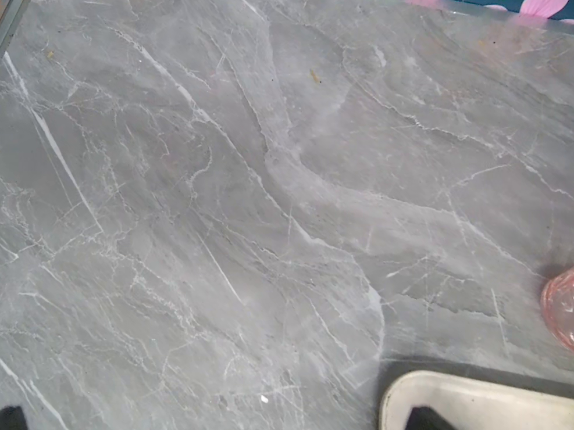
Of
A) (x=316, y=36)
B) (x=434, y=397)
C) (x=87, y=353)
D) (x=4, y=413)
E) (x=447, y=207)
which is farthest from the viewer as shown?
(x=316, y=36)

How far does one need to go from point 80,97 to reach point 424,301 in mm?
348

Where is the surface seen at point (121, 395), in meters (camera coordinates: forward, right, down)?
(0.270, -0.121, 0.123)

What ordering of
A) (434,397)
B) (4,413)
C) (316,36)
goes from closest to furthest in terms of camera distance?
(4,413) < (434,397) < (316,36)

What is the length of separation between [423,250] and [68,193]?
0.31 m

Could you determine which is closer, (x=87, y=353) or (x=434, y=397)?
(x=87, y=353)

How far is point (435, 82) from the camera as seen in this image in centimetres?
42.4

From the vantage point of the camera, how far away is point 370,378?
31.3 cm

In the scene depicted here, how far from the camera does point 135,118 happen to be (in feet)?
1.13

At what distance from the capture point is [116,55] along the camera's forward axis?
1.192ft

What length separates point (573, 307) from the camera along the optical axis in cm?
34.1

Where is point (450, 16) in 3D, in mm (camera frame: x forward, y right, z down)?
(459, 172, -203)

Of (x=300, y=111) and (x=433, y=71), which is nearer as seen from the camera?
(x=300, y=111)

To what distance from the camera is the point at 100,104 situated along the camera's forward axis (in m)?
0.34

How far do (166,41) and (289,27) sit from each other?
0.13 m

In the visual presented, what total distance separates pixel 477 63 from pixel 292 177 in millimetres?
238

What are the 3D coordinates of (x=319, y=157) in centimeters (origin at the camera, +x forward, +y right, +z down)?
(36.9, 2.6, -4.9)

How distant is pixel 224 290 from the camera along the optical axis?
1.020 feet

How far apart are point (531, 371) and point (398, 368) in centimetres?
10.5

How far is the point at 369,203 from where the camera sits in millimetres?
363

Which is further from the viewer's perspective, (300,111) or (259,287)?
(300,111)

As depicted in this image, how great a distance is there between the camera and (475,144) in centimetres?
40.6

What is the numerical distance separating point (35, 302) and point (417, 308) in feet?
1.00
